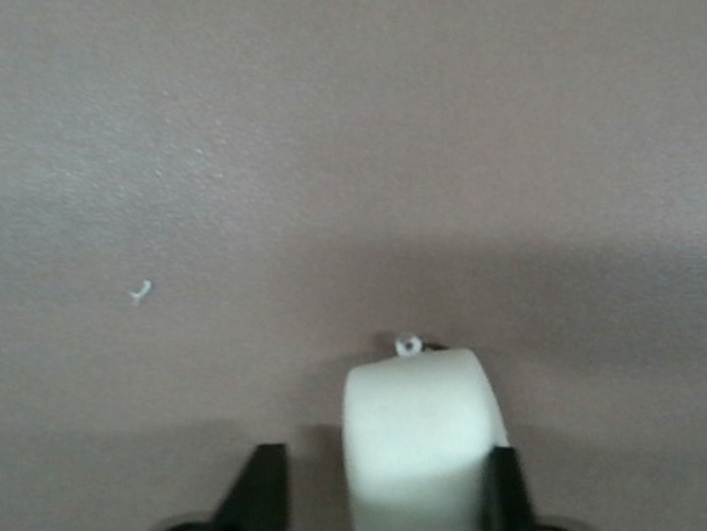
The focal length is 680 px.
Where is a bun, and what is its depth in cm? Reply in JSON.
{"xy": [419, 491], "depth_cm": 14.2}
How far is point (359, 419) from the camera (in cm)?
14.7
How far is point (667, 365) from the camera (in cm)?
18.8
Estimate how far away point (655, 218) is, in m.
0.19
